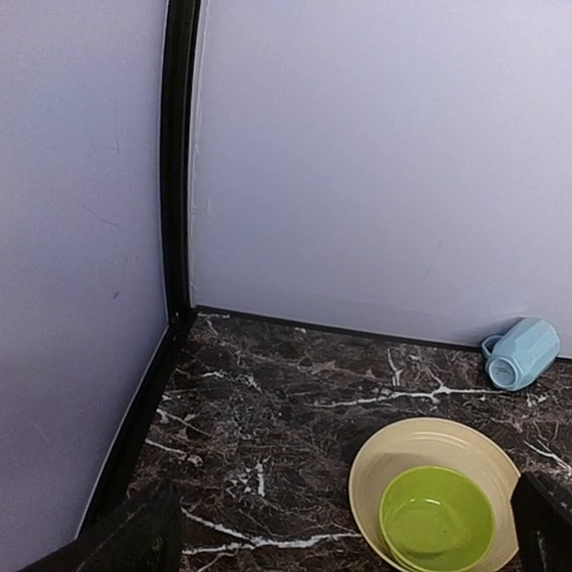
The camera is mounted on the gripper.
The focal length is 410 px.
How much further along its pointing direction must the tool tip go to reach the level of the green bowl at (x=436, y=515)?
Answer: 0.170 meters
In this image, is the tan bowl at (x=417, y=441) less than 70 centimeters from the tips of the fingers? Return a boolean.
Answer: True
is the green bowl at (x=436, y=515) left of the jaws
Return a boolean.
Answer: False
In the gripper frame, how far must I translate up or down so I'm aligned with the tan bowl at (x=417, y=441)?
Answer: Down 0.250 meters
